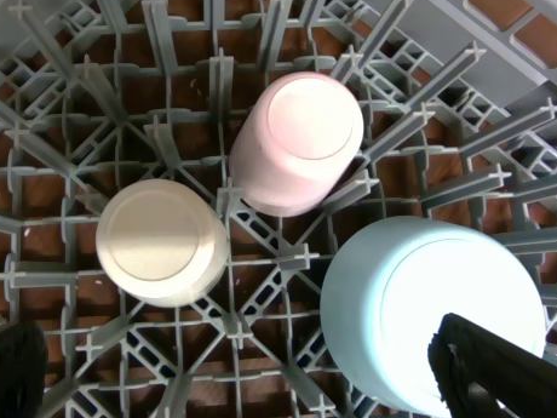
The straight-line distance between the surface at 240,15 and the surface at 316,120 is 17 centimeters.
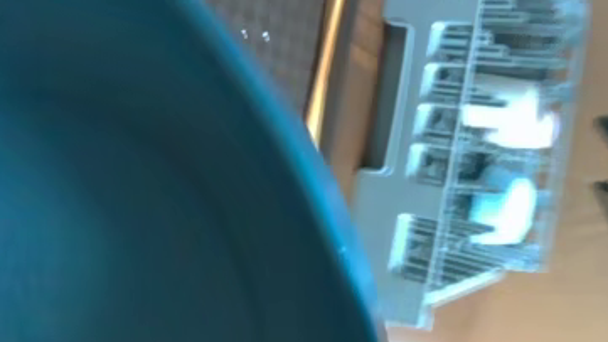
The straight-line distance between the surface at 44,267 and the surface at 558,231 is 94 centimeters.
